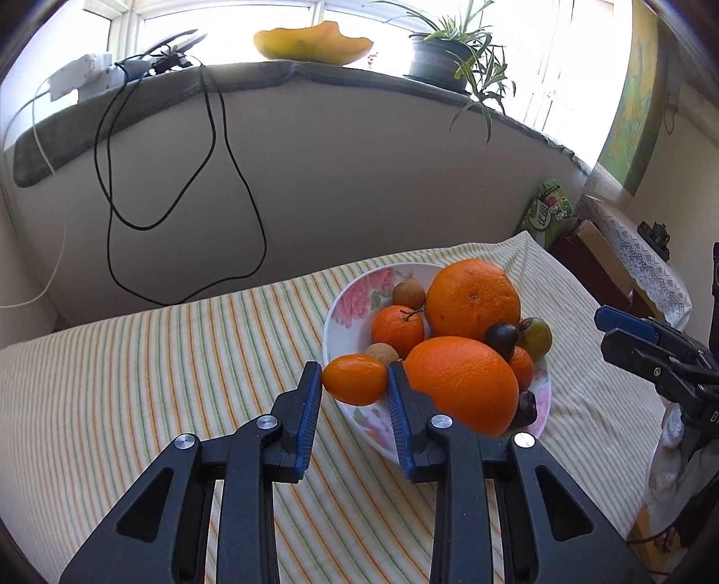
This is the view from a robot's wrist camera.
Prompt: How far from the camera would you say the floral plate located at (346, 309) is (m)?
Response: 0.192

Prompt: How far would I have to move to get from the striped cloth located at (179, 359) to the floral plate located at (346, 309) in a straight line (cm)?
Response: 12.9

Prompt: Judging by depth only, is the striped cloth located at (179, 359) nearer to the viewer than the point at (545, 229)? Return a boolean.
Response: True

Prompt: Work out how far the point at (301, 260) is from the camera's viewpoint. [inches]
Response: 18.9

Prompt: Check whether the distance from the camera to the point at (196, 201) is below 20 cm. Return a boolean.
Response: False

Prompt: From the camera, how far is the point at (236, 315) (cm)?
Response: 20.6

